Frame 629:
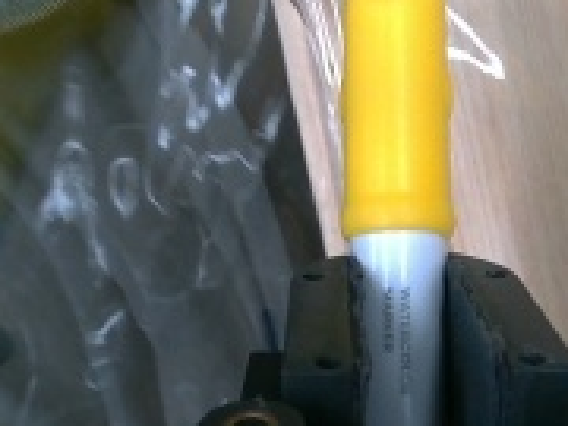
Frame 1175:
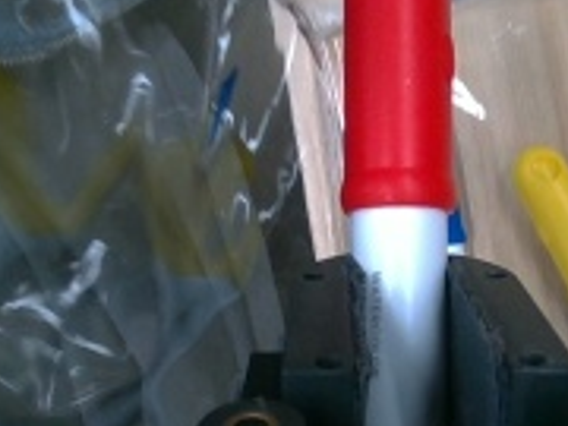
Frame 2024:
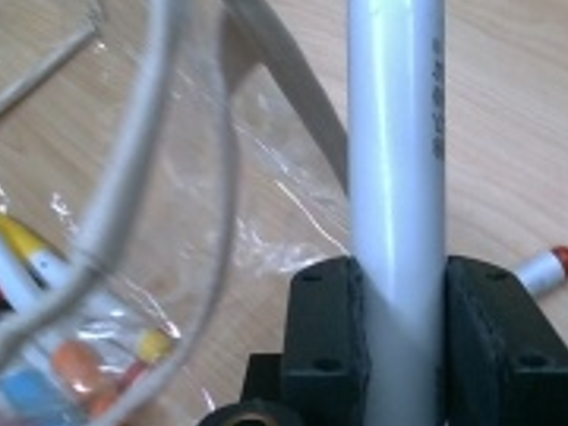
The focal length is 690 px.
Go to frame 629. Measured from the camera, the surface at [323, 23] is 0.210 metres away.
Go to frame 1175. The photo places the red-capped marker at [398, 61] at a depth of 0.111 metres.
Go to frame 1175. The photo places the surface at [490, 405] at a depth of 0.077 metres.
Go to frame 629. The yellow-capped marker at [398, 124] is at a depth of 0.109 metres.
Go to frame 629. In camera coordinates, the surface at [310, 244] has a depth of 0.225 metres.
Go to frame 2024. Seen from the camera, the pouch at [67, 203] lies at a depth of 0.375 metres.
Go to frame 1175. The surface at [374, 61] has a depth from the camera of 0.114 metres.
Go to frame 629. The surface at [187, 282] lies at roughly 0.251 metres from the camera.
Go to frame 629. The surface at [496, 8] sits 0.193 metres from the camera.
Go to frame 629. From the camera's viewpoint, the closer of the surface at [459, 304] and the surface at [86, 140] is the surface at [459, 304].
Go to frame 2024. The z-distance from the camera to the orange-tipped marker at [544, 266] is 0.288 metres.
